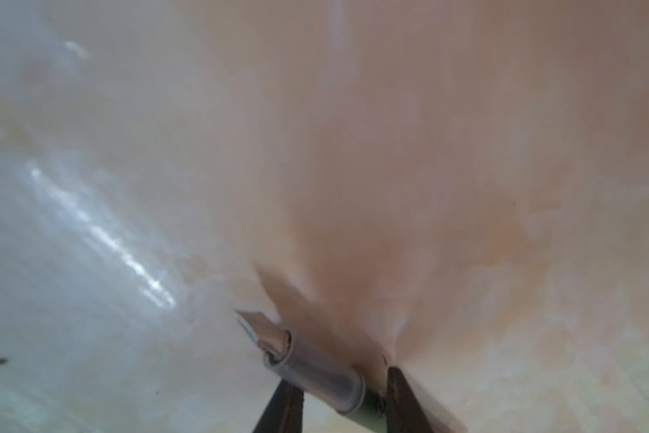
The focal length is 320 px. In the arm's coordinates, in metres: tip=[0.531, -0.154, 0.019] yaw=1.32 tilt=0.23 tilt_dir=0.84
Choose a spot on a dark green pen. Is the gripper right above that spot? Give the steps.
Dark green pen: at (370, 406)
Going straight down, the gripper lands at: (340, 383)
Gap right in the picture: about 0.008 m
Gap up in the picture: about -0.004 m
Picture right, in the arm's axes = (cos(yaw), sin(yaw)) = (cos(1.32), sin(1.32)) = (0.248, 0.969)
Picture up, in the arm's axes = (-sin(yaw), cos(yaw)) = (-0.969, 0.248)
Move = gap right * picture right + gap up * picture up = 0.008 * (0.248, 0.969) + (-0.004) * (-0.969, 0.248) = (0.006, 0.007) m
Goal = tip + move = (0.531, -0.154) + (0.006, 0.007) = (0.537, -0.147) m
Length of the move = sqrt(0.006^2 + 0.007^2) = 0.009 m
Lined up (within 0.02 m)? 0.009 < 0.02, so yes
